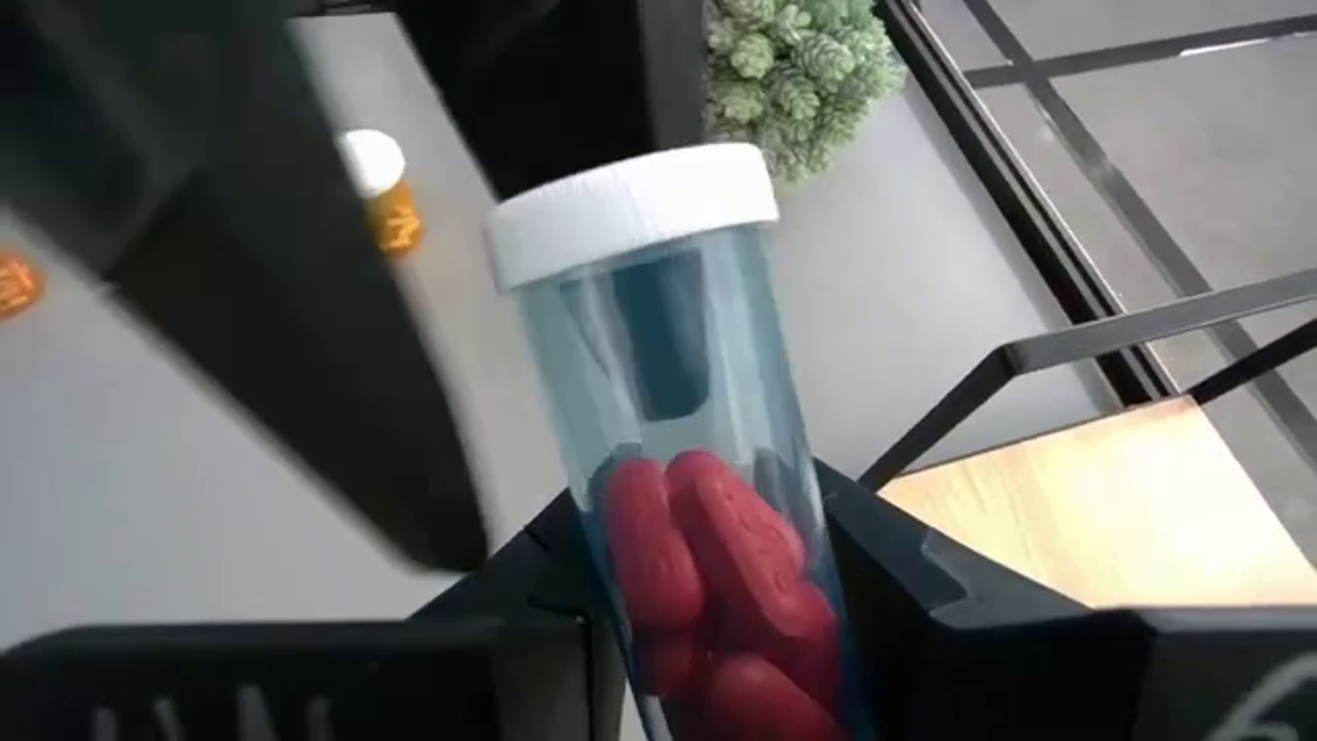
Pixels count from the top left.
Sanity check: how long is the white cap at pixel (661,196) really?
Approximately 2.9cm.
How far does the camera sit from the white cap at pixel (661,196)?
Approximately 6.1cm.
